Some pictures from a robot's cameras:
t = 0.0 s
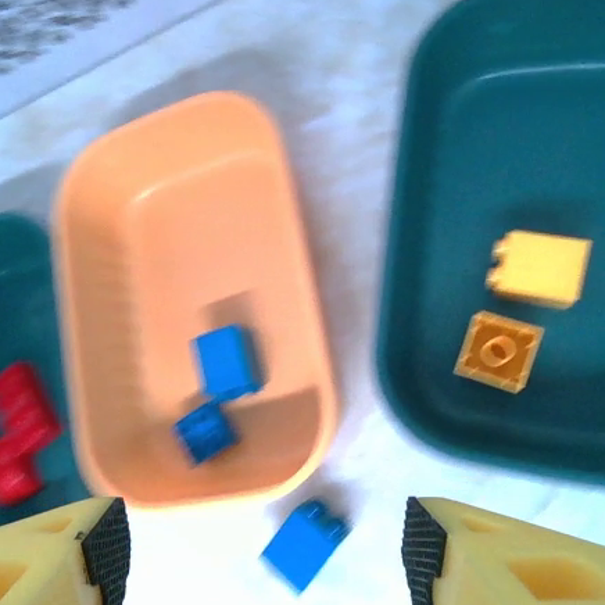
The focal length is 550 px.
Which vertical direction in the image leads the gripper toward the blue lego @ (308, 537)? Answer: Down
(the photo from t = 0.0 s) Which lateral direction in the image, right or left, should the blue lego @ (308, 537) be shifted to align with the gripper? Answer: Left
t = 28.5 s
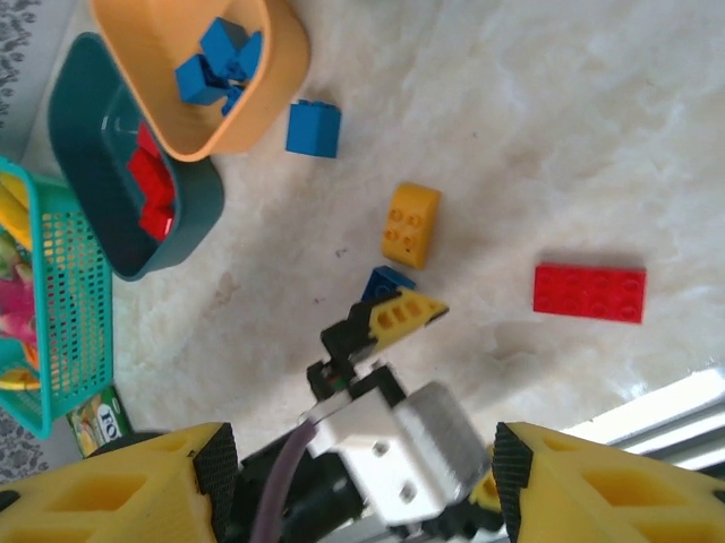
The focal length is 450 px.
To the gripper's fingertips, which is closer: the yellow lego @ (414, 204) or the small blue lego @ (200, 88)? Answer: The yellow lego
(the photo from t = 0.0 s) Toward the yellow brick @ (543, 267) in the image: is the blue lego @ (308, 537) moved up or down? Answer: Up
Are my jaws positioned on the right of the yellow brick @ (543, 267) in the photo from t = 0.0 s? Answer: No
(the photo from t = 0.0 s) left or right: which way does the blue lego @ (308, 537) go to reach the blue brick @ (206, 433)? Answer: Left
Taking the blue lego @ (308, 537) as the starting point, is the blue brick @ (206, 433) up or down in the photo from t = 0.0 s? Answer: Up
